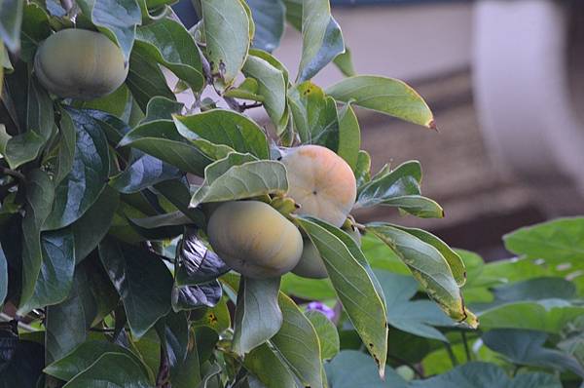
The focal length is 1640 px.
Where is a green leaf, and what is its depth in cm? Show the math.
Location: (352, 289)
Edge pixels: (311, 220), (382, 374)
Apparent size = sqrt((382 - 311)**2 + (374 - 220)**2) = 170 px
Actual size ~ 12.5 cm
Distance from the camera = focal length * actual size / apparent size = 1640 * 12.5 / 170 = 120.6 cm
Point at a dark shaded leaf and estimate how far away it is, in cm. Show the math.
Location: (137, 283)
Edge pixels: (113, 240), (156, 321)
Apparent size = sqrt((156 - 113)**2 + (321 - 240)**2) = 92 px
Actual size ~ 7.1 cm
Distance from the camera = focal length * actual size / apparent size = 1640 * 7.1 / 92 = 126.6 cm
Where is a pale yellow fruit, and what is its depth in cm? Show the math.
Location: (254, 239)
Edge pixels: (210, 217), (298, 259)
Apparent size = sqrt((298 - 210)**2 + (259 - 217)**2) = 98 px
Actual size ~ 7.0 cm
Distance from the camera = focal length * actual size / apparent size = 1640 * 7.0 / 98 = 117.1 cm
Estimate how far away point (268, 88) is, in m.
1.281
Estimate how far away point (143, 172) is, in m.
1.211
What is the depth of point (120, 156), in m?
1.296
